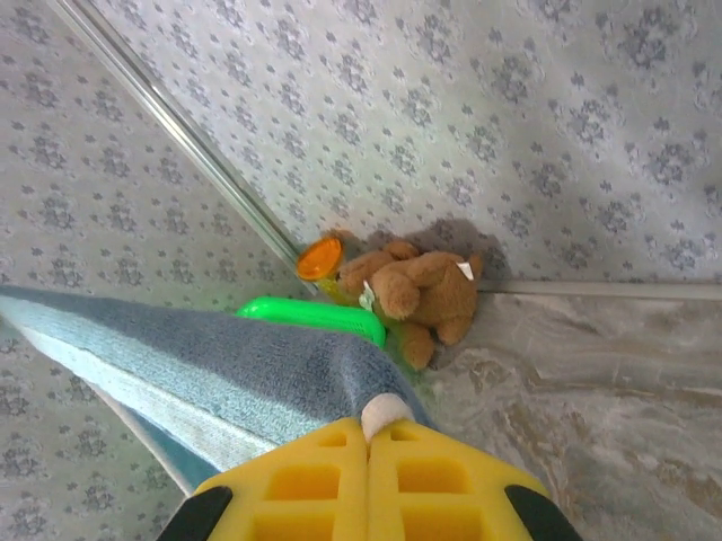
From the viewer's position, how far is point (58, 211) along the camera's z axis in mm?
632

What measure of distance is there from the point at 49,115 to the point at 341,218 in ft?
1.494

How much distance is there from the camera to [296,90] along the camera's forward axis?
58.5 centimetres

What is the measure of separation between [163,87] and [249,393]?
2.445 feet

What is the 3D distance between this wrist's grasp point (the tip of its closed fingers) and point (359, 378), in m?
0.013

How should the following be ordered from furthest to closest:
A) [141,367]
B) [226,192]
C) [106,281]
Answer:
[226,192] → [106,281] → [141,367]

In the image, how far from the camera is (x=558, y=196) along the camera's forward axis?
1.698ft

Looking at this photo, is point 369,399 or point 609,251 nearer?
point 369,399

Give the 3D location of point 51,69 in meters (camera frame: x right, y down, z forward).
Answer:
(-0.447, -0.290, 0.627)

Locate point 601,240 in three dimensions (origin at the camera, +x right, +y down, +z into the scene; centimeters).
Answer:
(29.3, -3.7, 53.7)

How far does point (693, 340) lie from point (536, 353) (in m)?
0.162

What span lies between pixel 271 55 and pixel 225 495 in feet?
1.940

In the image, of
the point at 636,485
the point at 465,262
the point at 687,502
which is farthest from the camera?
the point at 465,262

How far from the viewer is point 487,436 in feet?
1.682

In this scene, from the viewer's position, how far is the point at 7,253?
59.0 centimetres

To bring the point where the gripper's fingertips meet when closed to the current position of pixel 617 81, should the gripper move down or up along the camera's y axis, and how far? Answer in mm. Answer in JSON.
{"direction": "up", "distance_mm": 206}

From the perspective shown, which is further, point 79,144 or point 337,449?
point 79,144

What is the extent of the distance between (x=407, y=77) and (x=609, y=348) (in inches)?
15.22

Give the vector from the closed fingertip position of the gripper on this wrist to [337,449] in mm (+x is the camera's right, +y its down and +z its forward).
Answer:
(-5, -5, -18)

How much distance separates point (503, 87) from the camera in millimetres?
446

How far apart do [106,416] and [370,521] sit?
2.504 feet

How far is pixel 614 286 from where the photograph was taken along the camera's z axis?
557 mm

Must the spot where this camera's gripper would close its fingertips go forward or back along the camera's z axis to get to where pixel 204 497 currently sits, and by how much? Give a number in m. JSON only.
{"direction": "back", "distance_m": 0.032}

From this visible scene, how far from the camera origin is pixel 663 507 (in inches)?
15.12

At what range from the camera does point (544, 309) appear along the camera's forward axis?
0.590 meters

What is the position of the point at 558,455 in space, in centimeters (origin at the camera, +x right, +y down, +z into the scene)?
(20.6, 19.4, 45.8)

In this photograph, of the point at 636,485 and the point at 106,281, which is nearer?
the point at 636,485
